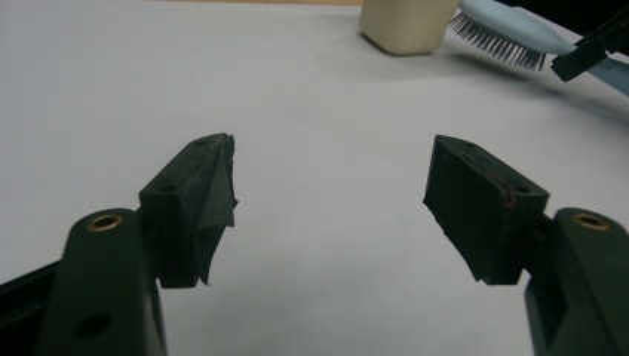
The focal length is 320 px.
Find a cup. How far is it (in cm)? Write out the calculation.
Position in the image: (407, 24)
Opposite edges: (359, 28), (447, 28)
Size in the image = 447 - 359 = 88 px
Physical size ≈ 9.4 cm
Distance from the camera = focal length · physical size / size in the image = 320 · 9.4 / 88 = 34.2 cm
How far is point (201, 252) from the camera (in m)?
0.083
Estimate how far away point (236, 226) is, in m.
0.153
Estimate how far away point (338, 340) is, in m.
0.122
